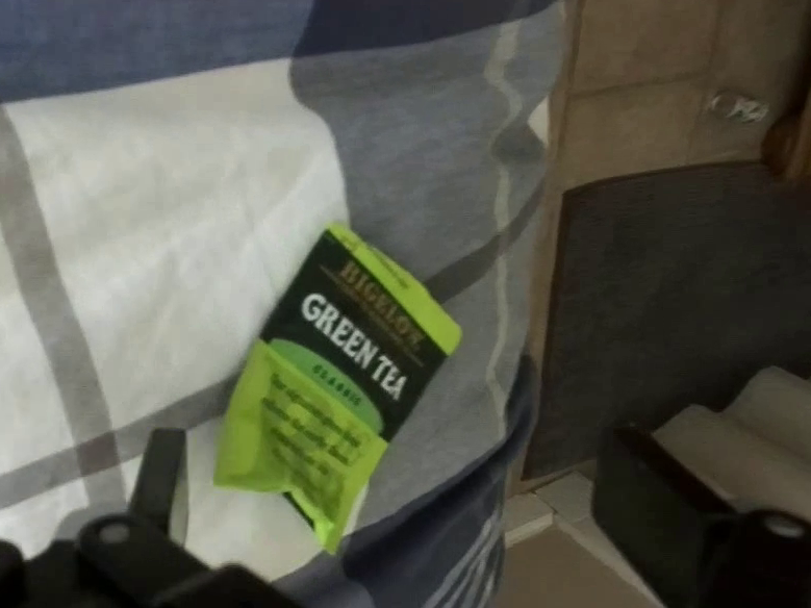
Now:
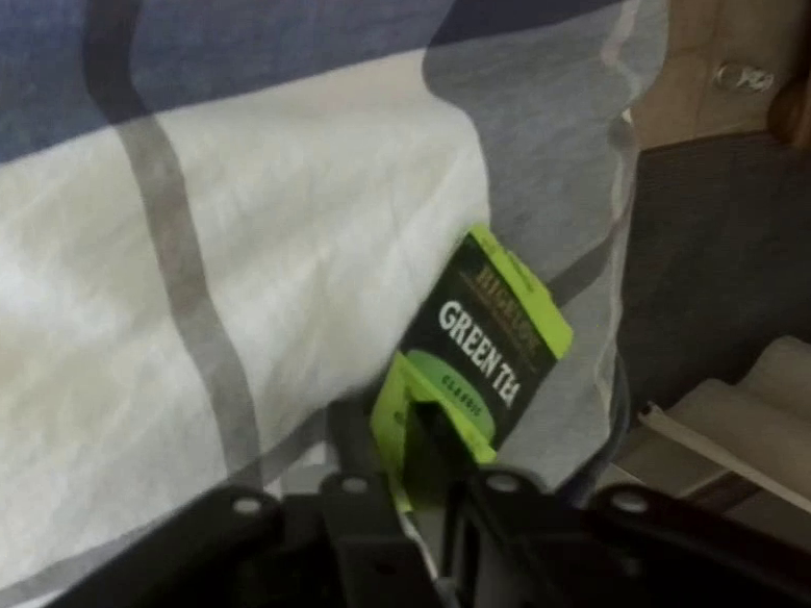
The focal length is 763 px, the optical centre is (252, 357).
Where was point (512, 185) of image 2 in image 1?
[375, 191]
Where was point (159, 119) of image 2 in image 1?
[6, 108]
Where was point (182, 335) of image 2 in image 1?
[28, 307]
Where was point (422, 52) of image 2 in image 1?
[287, 61]
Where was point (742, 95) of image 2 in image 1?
[737, 124]
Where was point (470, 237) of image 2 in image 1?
[328, 234]
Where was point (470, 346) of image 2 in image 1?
[339, 337]
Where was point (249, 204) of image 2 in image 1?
[95, 191]
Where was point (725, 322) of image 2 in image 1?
[711, 349]
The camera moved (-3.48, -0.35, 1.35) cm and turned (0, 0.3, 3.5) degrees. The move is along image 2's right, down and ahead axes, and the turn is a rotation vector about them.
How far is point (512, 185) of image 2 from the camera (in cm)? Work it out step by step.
Match in image 1: (375, 191)
Lens distortion: small
Corrected for the turn = (375, 191) rotated by (0, -0.3, -3.5) degrees = (361, 184)
Shift in x = 361 - 512 = -151 px
Pixels from centre = 361 - 252 = 109 px
Depth = (focal length * move right - pixels from centre * move ahead) / shift = (763 * (-3.48) - 109 * 1.35) / (-151) = (-2655.24 - 147.15) / (-151) = -2802.39 / (-151) = 18.6 cm
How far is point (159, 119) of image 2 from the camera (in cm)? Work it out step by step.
Match in image 1: (6, 108)
Lens distortion: small
Corrected for the turn = (6, 108) rotated by (0, -0.3, -3.5) degrees = (-13, 123)
Shift in x = -13 - 159 = -172 px
Pixels from centre = -13 - 252 = -265 px
Depth = (focal length * move right - pixels from centre * move ahead) / shift = (763 * (-3.48) - (-265) * 1.35) / (-172) = (-2655.24 - (-357.75)) / (-172) = -2297.49 / (-172) = 13.4 cm
